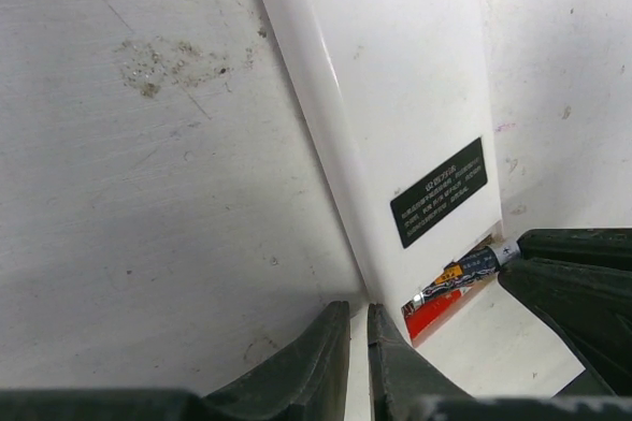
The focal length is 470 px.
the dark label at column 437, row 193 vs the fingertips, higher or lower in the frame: higher
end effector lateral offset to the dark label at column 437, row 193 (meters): 0.023 right
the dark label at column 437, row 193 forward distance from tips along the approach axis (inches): 0.7
